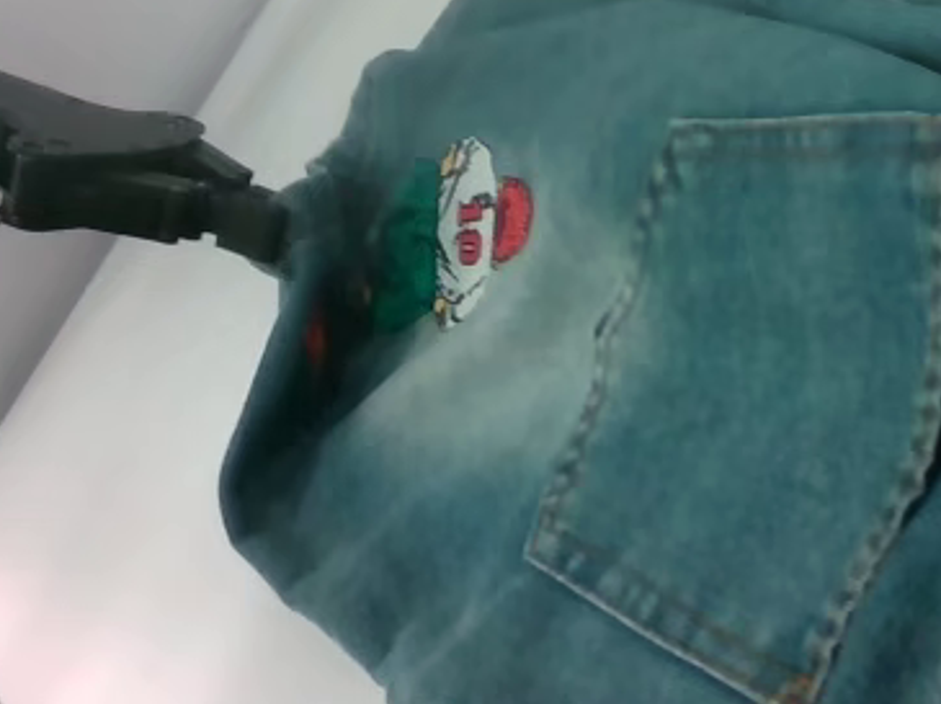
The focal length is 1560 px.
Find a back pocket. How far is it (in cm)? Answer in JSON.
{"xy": [746, 465], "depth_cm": 30.9}
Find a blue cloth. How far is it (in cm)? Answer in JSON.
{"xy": [911, 426], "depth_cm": 27.3}
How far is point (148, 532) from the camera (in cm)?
58.7
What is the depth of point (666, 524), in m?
0.320
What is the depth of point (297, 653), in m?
0.447
